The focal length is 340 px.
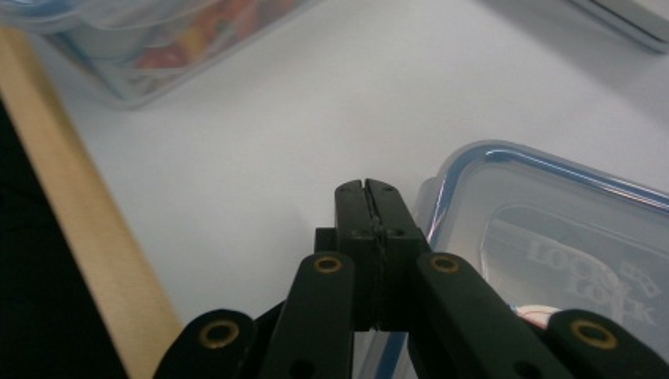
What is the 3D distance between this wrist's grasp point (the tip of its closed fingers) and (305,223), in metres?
0.050

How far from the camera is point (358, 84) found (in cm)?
18.7

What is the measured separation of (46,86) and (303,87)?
0.514ft

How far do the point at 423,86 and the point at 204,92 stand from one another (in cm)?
11.9

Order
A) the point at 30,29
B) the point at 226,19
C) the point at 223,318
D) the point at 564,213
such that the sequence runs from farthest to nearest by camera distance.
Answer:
the point at 226,19 > the point at 564,213 > the point at 30,29 > the point at 223,318

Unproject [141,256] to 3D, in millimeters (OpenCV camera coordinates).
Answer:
(-88, 31, 155)

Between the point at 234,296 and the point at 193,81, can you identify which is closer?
the point at 234,296

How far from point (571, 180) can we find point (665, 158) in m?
0.050

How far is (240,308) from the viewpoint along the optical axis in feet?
0.469

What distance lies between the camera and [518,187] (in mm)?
158

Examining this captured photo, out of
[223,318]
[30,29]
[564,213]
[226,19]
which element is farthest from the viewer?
[226,19]

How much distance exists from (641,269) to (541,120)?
0.259 ft

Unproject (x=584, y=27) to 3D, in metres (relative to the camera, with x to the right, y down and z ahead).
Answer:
(0.145, -0.093, 0.197)

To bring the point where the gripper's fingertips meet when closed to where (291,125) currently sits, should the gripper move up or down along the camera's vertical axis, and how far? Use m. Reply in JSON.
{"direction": "up", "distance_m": 0.039}

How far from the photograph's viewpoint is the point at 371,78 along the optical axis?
0.616ft

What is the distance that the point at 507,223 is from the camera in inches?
5.94

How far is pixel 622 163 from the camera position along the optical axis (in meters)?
0.163

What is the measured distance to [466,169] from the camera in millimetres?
161

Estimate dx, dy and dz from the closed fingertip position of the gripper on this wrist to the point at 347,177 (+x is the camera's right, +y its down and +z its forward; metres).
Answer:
(-0.002, -0.012, 0.053)

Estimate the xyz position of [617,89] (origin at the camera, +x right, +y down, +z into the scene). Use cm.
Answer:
(15.0, -5.3, 18.0)

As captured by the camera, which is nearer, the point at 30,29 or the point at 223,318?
the point at 223,318

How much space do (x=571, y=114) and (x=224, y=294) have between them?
19.0 centimetres

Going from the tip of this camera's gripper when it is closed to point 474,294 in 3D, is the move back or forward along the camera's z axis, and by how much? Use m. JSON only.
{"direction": "back", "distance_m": 0.050}

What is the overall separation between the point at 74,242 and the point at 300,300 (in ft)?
0.514

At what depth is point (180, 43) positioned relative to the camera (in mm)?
166

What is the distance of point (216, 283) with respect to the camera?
0.147 metres
